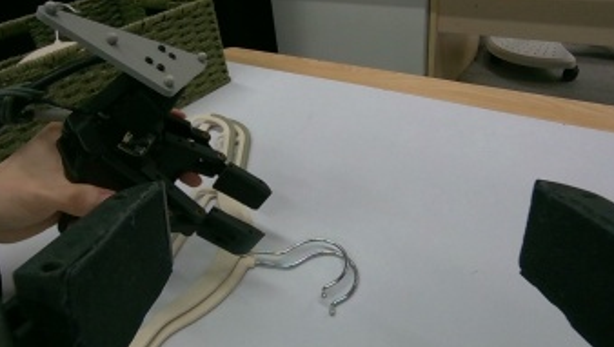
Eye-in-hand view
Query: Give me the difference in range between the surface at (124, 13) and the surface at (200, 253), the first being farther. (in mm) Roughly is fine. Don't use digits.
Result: Three hundred forty-five millimetres
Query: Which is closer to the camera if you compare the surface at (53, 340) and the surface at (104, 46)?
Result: The surface at (53, 340)
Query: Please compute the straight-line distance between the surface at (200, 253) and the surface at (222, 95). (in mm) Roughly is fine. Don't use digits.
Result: Two hundred ninety-two millimetres
